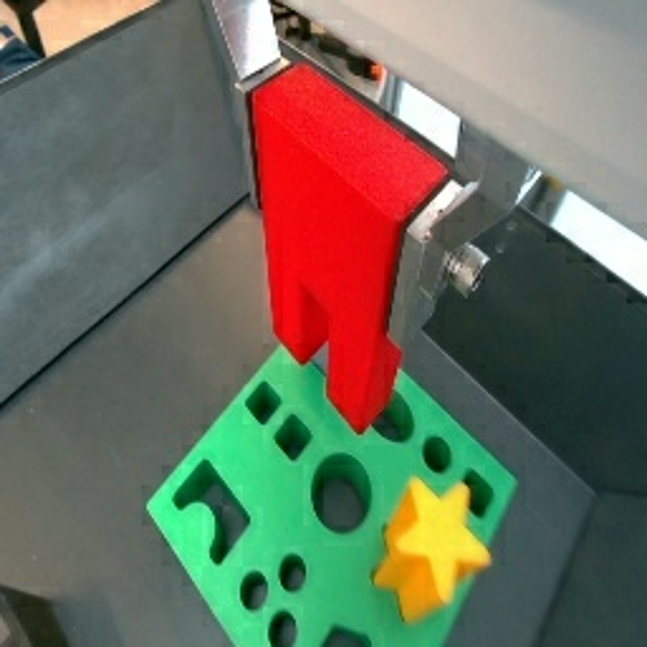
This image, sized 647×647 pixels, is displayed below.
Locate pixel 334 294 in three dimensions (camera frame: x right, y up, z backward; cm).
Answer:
(0.7, 0.8, -14.9)

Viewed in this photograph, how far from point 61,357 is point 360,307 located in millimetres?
438

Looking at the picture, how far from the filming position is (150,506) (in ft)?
1.09

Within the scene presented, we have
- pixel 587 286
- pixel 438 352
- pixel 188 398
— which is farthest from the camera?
pixel 438 352

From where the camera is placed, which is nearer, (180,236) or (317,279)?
(317,279)

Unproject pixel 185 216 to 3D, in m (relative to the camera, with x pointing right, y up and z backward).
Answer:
(-0.172, 0.106, -0.519)

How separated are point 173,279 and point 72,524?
0.23m

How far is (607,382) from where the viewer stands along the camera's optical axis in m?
0.34

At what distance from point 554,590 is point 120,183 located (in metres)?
0.56

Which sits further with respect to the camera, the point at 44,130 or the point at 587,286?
the point at 44,130

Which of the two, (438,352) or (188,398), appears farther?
(438,352)

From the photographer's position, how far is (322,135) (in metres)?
0.12

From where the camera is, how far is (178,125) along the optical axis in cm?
51.5

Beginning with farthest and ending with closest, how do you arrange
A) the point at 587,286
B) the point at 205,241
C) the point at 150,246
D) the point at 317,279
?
the point at 205,241, the point at 150,246, the point at 587,286, the point at 317,279

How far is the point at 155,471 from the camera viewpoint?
396 mm

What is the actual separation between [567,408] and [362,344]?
32.5cm

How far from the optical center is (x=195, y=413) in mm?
424

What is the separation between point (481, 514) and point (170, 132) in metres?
0.49

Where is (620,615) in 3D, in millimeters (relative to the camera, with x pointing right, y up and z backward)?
(243, -175, -313)

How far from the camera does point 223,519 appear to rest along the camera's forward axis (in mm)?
376

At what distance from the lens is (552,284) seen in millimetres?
352

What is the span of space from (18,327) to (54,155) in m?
0.15

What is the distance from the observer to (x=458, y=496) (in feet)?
0.79
